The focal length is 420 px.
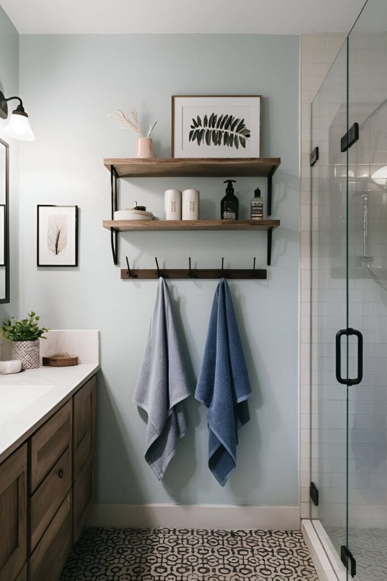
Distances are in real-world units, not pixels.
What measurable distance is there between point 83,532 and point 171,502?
1.52 ft

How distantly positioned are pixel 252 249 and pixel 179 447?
1087mm

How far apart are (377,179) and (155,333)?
122 cm

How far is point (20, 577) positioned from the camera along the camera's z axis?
3.94 feet

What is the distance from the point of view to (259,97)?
2.12 m

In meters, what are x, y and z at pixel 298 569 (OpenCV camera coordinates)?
(0.47, 1.23, 1.86)

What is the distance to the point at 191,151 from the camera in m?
2.12

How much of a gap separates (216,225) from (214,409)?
88cm

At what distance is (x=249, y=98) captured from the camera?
212 centimetres

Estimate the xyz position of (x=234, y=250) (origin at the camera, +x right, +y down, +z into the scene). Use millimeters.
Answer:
(212, -205, 2158)

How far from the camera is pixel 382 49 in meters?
1.26

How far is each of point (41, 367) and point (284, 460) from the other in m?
1.32

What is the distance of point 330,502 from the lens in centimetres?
185

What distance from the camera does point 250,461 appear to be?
2176 mm

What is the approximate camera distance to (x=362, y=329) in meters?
1.45

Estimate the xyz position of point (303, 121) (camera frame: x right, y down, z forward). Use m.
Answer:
(0.56, -0.86, 2.14)

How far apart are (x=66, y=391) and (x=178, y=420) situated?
0.67m

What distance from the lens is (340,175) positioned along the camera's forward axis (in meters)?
1.67
